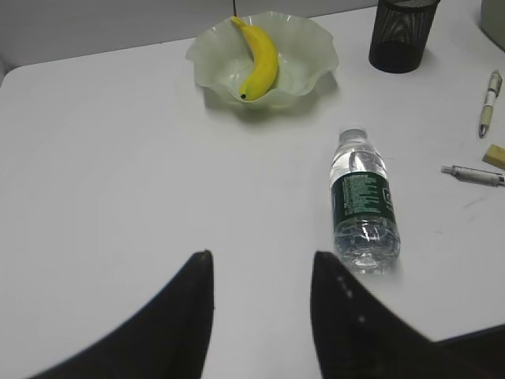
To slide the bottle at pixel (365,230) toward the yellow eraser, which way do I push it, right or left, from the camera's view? Right.
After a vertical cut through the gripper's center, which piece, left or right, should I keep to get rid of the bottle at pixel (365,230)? Left.
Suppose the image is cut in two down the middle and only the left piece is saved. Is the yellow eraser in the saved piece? No.
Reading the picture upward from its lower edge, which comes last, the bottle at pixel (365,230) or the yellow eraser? The yellow eraser.
